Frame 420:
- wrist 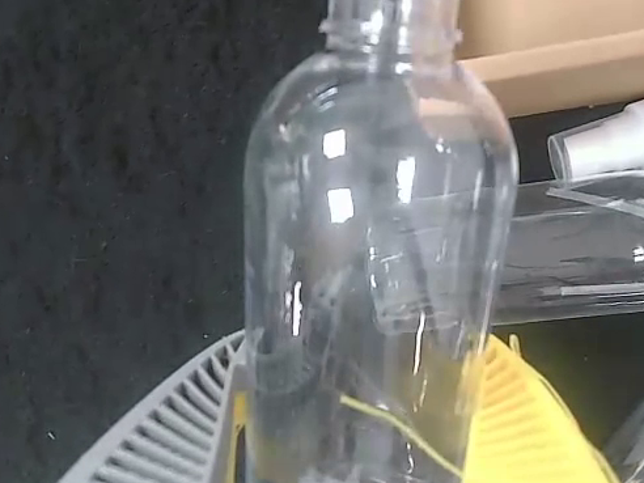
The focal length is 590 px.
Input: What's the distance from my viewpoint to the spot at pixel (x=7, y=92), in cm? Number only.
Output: 25.7
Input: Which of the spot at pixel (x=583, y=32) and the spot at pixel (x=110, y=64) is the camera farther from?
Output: spot at pixel (x=110, y=64)
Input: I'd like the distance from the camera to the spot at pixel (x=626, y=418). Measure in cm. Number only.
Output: 19.0
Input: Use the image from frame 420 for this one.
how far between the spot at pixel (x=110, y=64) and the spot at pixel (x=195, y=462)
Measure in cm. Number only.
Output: 19.6
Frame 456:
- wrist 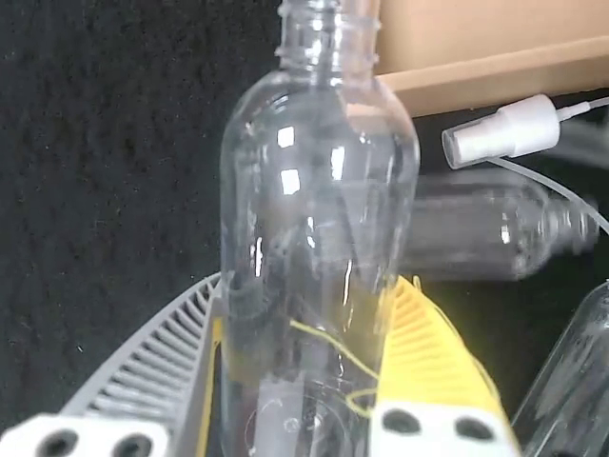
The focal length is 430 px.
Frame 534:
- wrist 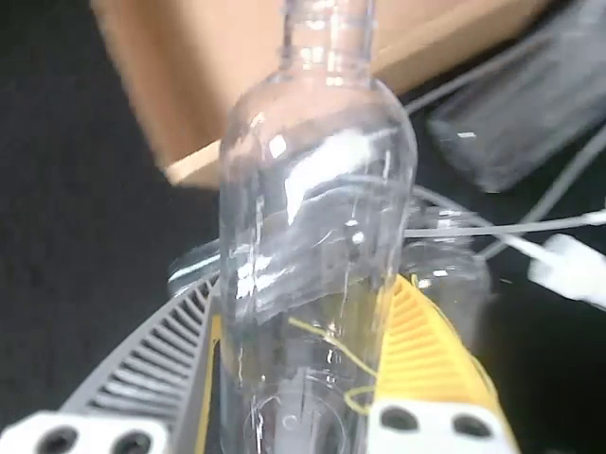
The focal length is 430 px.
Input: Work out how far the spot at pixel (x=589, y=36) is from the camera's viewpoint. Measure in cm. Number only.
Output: 18.0
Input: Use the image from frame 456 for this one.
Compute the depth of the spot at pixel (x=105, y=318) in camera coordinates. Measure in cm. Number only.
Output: 23.8
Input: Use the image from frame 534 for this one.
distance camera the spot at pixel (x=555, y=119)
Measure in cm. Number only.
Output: 18.4
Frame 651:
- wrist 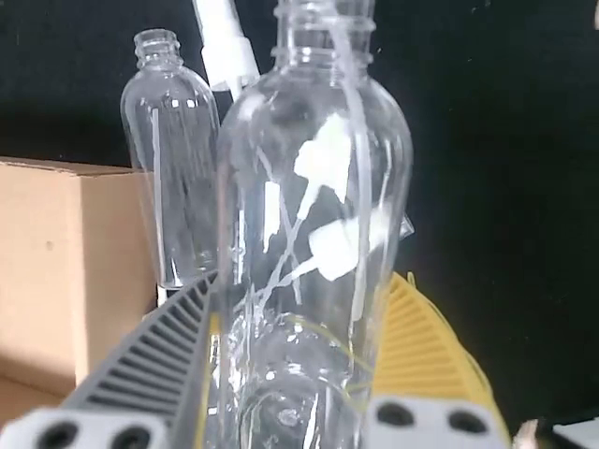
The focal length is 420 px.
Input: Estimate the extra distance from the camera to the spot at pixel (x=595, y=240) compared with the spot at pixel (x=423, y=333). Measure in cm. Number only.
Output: 4.5
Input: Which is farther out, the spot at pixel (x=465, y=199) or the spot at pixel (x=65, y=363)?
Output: spot at pixel (x=65, y=363)
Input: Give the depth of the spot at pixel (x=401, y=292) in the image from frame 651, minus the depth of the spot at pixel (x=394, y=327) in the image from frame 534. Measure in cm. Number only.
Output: 3.8
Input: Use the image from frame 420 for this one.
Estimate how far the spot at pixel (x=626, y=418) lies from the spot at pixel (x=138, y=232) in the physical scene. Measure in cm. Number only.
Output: 18.8
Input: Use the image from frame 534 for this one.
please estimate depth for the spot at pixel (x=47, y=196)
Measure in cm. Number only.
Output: 25.1
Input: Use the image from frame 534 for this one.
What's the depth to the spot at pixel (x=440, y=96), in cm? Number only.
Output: 20.1
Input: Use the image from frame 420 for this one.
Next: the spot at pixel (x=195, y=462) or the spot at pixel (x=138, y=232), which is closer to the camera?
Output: spot at pixel (x=195, y=462)
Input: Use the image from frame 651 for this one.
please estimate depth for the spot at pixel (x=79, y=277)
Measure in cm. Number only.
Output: 17.7
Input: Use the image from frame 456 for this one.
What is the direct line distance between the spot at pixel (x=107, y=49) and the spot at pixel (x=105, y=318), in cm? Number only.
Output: 14.9
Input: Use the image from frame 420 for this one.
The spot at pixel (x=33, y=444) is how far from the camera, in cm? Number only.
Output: 24.5
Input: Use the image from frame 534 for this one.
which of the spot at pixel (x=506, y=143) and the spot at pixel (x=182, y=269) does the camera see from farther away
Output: spot at pixel (x=182, y=269)
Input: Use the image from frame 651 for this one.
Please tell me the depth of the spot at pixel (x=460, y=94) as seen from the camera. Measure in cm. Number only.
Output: 18.5
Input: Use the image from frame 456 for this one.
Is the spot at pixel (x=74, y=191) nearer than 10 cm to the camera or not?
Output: nope
